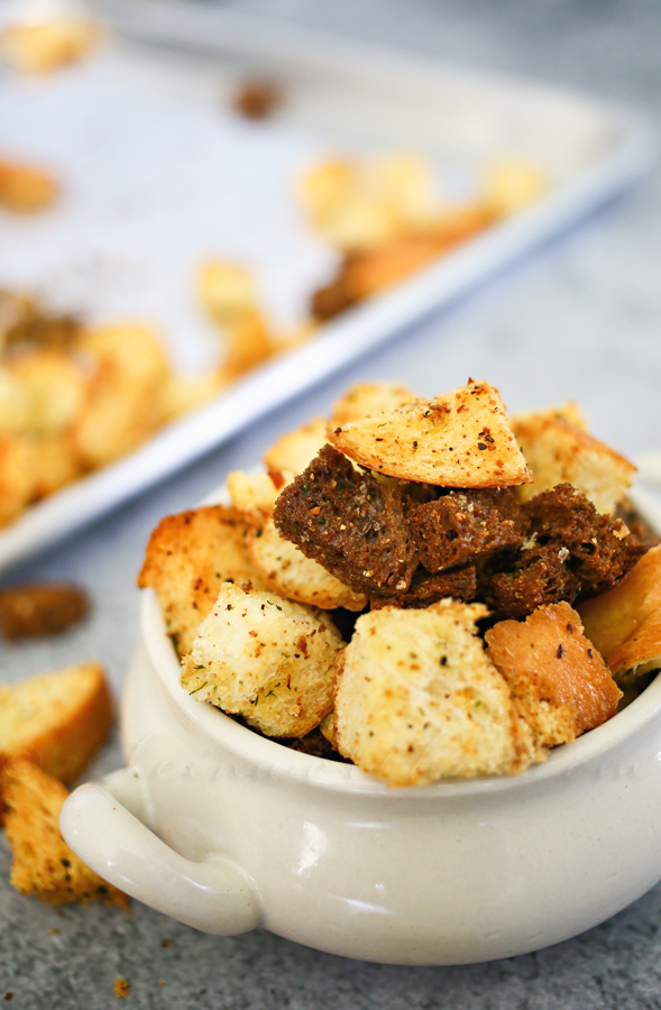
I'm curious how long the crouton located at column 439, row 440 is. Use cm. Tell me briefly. About 3.5 cm.
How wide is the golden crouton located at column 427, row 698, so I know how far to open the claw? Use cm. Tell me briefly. I'd put it at 3.5 cm.
